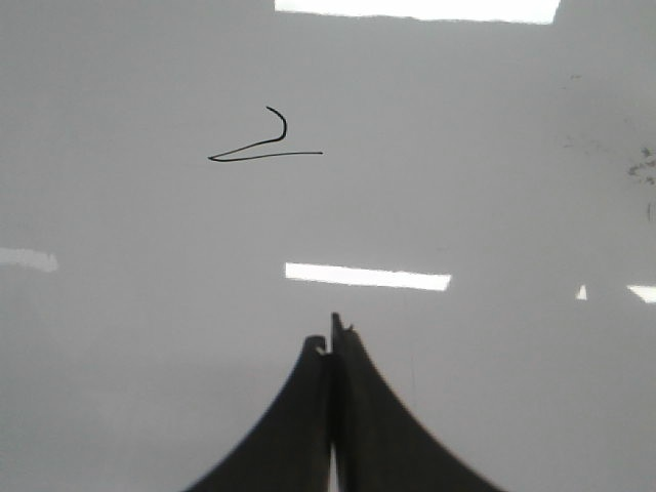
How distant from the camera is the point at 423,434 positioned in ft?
0.24

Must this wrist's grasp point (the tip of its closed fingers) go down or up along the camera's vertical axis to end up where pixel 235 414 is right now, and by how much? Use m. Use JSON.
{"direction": "down", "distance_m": 0.096}

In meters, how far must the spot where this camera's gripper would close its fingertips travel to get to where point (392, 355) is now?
0.26

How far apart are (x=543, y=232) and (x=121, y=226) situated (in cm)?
31.7

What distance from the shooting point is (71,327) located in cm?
36.8

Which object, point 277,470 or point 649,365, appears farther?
point 649,365

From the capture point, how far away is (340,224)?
0.38m

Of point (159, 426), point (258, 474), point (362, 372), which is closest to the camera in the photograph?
point (258, 474)

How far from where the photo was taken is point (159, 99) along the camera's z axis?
1.303ft

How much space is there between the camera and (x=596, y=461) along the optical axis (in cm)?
35.6

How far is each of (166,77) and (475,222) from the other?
26.5 centimetres

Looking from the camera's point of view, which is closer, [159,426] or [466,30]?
[159,426]

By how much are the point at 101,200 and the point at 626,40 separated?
0.43 meters

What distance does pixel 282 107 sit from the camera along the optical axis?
1.298 ft

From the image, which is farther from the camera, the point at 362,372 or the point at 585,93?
the point at 585,93

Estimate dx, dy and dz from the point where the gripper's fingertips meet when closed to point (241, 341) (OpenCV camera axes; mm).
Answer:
(-64, 46, 250)

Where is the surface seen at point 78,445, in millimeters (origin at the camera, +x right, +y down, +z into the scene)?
(-172, 147, 355)

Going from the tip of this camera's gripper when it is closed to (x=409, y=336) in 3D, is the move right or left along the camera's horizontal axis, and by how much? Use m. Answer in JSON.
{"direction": "right", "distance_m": 0.058}

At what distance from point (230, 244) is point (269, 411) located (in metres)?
0.30

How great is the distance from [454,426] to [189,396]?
0.620 ft

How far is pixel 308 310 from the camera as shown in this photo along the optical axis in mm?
370

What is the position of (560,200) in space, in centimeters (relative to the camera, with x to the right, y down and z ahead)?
(17.8, -2.6, 38.5)

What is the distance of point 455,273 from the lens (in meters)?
0.38

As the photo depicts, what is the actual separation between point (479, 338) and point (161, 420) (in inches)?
9.20

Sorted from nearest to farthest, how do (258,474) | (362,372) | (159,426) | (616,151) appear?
(258,474) < (362,372) < (159,426) < (616,151)

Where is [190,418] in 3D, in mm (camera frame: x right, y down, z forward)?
(-95, 130, 358)

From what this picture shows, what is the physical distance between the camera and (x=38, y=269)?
0.38 m
